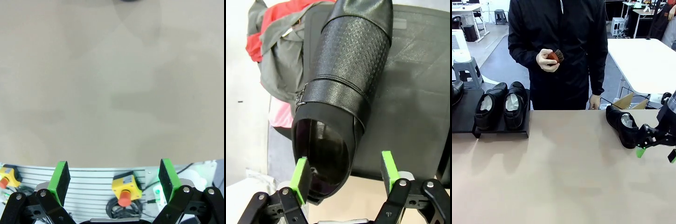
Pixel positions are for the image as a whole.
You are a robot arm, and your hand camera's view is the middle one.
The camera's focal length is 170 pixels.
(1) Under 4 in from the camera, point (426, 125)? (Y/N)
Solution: N
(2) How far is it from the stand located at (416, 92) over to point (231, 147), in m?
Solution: 2.149 m
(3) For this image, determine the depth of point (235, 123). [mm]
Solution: 1722 mm
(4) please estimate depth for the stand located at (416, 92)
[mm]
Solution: 200 mm
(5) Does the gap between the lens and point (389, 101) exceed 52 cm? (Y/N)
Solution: N
